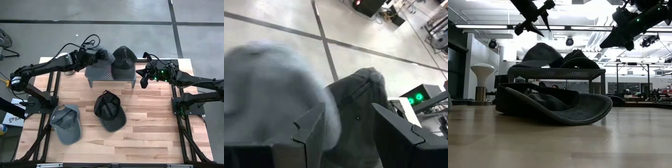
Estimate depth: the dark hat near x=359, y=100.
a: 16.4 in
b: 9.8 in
b
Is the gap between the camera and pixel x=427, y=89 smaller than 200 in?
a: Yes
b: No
a
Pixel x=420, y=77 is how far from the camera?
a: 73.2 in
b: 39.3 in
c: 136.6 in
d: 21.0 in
c
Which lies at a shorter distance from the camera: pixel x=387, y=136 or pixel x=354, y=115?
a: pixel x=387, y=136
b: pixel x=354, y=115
a
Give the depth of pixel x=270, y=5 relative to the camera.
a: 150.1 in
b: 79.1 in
b
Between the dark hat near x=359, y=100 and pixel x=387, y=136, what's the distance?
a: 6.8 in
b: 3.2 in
a
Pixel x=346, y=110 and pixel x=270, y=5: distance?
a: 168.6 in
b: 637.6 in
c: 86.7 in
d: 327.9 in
c
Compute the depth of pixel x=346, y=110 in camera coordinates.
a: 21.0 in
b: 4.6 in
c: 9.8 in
c
